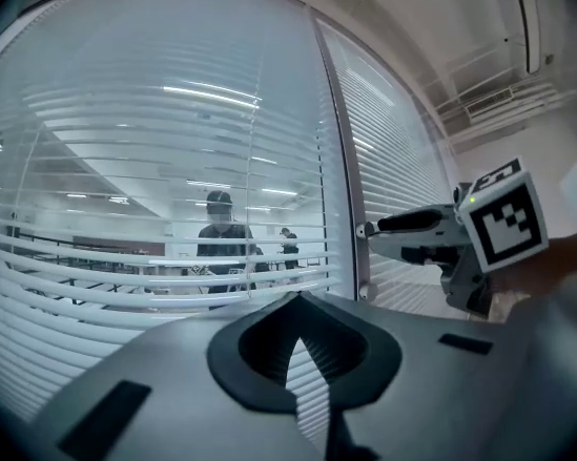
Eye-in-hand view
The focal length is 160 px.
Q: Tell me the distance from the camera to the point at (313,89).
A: roughly 26.5 cm
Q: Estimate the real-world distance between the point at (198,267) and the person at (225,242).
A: roughly 4.2 cm
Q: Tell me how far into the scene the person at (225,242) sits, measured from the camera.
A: roughly 18.1 cm
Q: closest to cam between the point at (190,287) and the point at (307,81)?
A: the point at (190,287)
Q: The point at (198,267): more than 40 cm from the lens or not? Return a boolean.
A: false
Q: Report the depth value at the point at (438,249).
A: roughly 11.6 cm
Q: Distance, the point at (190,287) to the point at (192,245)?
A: roughly 4.7 cm
